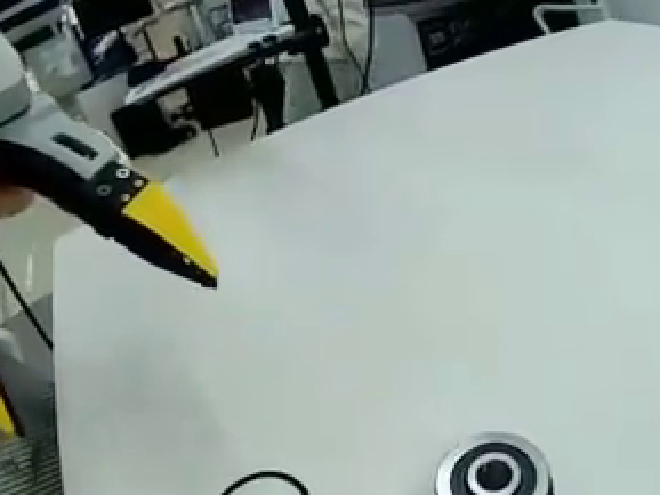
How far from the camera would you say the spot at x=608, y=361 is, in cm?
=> Approximately 19.5cm.
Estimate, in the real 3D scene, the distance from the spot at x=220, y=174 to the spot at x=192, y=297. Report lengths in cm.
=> ~23.8cm
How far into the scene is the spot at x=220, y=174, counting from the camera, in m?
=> Around 0.529m.
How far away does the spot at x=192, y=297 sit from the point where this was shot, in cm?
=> Roughly 32.3cm.
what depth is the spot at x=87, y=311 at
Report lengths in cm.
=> Approximately 34.6cm.
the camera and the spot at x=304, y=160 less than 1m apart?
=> yes
